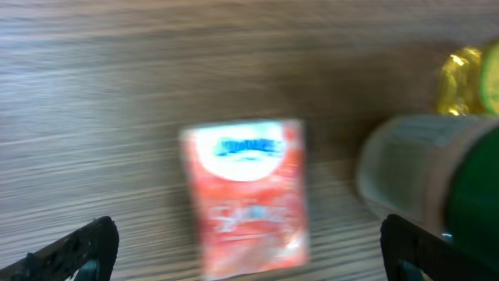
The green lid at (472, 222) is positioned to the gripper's right.
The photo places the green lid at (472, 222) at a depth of 8.5 centimeters.
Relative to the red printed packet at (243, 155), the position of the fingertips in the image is lower.
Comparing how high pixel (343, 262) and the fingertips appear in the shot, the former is lower.
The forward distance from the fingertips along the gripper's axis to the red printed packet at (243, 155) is 2.8 centimeters.
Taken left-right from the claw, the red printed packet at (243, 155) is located 0.2 centimeters to the left.
